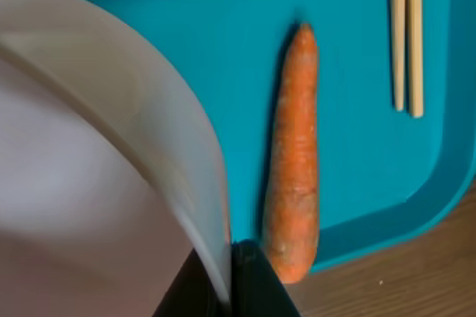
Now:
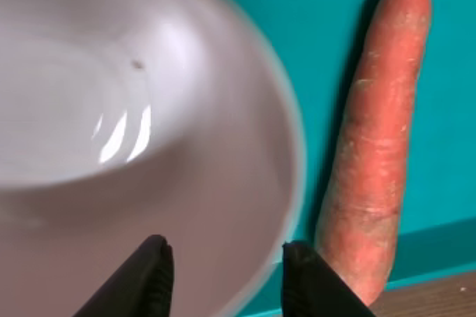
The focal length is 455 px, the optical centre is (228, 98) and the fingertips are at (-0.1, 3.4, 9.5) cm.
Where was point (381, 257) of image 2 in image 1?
[309, 226]
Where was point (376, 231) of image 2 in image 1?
[302, 204]
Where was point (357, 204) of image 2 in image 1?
[288, 185]
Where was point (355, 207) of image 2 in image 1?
[287, 188]
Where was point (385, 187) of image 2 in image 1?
[305, 171]
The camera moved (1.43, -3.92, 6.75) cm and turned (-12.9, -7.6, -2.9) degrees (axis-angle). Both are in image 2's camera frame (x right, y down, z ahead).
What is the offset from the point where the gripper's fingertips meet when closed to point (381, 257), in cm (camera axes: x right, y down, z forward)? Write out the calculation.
Match in image 1: (309, 226)
Lens distortion: small
Without the rotation = (309, 226) rotated by (12.9, 7.6, 2.9) degrees = (365, 128)
Disparity in y = 128 − 257 = -129 px
Pixels from centre = 128 − 98 = 30 px
Depth = (focal length × move down − pixels from centre × move ahead) / disparity = (455 × (-3.92) − 30 × 6.75) / (-129) = (-1783.6 − 202.5) / (-129) = -1986.1 / (-129) = 15.4 cm
Right of the camera = (x − centre x) × depth / focal length = (381 − 228) × 15.4 / 455 = 5.2 cm
Down from the camera = (y − centre y) × depth / focal length = (257 − 98) × 15.4 / 455 = 5.4 cm
Offset = (right, down, depth) − fingertips = (5.2, 5.4, 15.4) − (-0.1, 3.4, 9.5) = (5.3, 2.0, 5.9) cm
Would the fingertips close on that exact spot? no
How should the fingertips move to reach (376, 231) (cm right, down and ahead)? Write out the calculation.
Match in image 1: (302, 204)
Lens distortion: small
Without the rotation = (302, 204) rotated by (12.9, 7.6, 2.9) degrees = (360, 106)
Disparity in y = 106 − 231 = -125 px
Pixels from centre = 106 − 98 = 8 px
Depth = (focal length × move down − pixels from centre × move ahead) / disparity = (455 × (-3.92) − 8 × 6.75) / (-125) = (-1783.6 − 54) / (-125) = -1837.6 / (-125) = 14.7 cm
Right of the camera = (x − centre x) × depth / focal length = (376 − 228) × 14.7 / 455 = 4.8 cm
Down from the camera = (y − centre y) × depth / focal length = (231 − 98) × 14.7 / 455 = 4.3 cm
Offset = (right, down, depth) − fingertips = (4.8, 4.3, 14.7) − (-0.1, 3.4, 9.5) = (4.9, 0.9, 5.2) cm
Would the fingertips close on that exact spot? no
